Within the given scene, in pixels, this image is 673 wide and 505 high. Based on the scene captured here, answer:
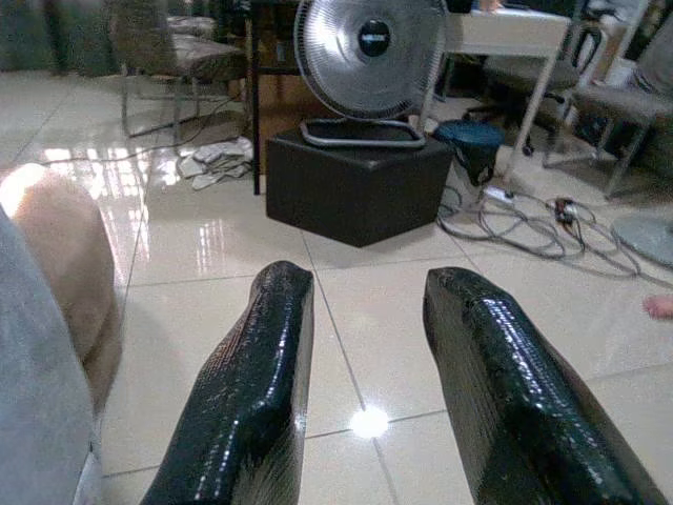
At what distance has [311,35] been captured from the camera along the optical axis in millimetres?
1162

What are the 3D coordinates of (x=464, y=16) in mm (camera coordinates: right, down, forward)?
(407, -740, 1358)

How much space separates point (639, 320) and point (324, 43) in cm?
115.6

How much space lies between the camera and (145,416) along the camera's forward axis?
848 mm

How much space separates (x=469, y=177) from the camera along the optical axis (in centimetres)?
149.4

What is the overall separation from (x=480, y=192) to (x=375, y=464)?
1.071 meters

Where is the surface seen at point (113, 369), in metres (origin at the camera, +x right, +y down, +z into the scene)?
(-0.479, 0.260, 0.915)

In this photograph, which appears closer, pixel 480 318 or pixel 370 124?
pixel 480 318

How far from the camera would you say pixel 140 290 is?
1.112 metres

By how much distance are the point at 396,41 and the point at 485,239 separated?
2.259 feet

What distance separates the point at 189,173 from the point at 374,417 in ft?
3.801

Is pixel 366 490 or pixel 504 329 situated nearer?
pixel 504 329

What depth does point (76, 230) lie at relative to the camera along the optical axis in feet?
2.525

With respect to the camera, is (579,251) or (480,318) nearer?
(480,318)

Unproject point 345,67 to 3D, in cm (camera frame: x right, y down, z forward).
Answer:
(2.5, -50.5, 119.4)

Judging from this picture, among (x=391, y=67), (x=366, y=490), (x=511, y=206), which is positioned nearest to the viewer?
(x=366, y=490)

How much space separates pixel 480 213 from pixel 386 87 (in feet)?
2.021

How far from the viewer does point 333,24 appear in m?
1.159

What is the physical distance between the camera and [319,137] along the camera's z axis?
125.0cm

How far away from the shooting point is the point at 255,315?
0.237 feet

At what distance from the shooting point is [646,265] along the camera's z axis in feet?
4.567

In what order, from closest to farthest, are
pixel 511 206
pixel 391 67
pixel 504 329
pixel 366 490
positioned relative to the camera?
1. pixel 504 329
2. pixel 366 490
3. pixel 391 67
4. pixel 511 206

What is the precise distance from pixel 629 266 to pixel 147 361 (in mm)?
1445
